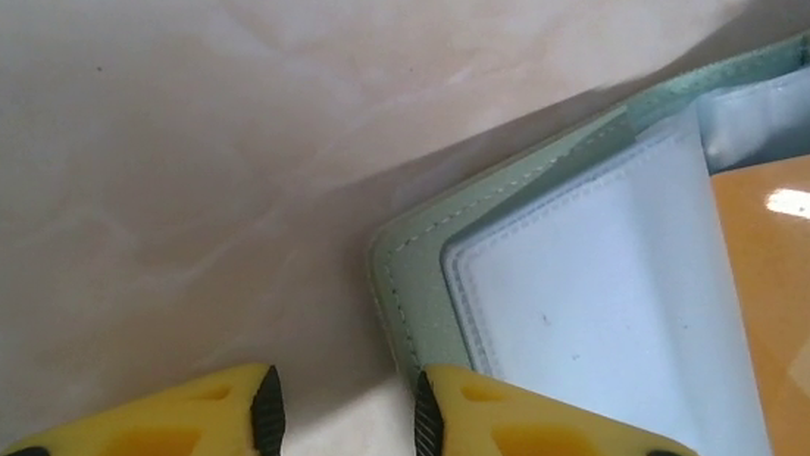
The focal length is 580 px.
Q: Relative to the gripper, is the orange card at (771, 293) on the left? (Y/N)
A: N.
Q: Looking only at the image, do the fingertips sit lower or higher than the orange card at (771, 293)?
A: In the image, the fingertips appear lower than the orange card at (771, 293).
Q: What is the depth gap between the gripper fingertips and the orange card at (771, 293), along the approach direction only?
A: It's 3.1 centimetres.
